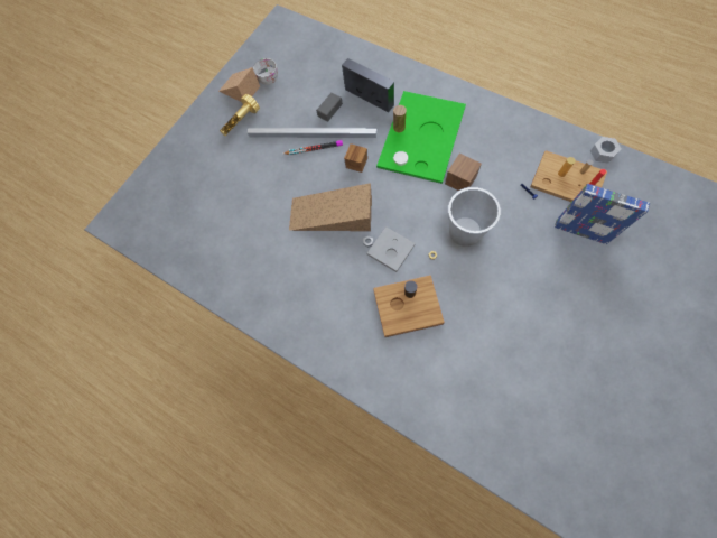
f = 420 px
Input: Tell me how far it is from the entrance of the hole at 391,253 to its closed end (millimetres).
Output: 6 millimetres
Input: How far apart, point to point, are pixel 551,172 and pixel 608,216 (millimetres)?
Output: 150 millimetres
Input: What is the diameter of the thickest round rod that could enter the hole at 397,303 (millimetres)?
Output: 23 millimetres
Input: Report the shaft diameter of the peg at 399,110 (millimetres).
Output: 23 millimetres
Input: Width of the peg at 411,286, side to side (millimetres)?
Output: 20 millimetres
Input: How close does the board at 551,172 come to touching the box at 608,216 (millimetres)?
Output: 41 millimetres
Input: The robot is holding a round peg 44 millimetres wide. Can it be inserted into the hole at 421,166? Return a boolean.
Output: false
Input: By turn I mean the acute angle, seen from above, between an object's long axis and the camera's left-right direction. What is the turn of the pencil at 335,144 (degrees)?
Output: 9 degrees
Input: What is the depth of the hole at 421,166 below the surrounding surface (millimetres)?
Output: 6 millimetres
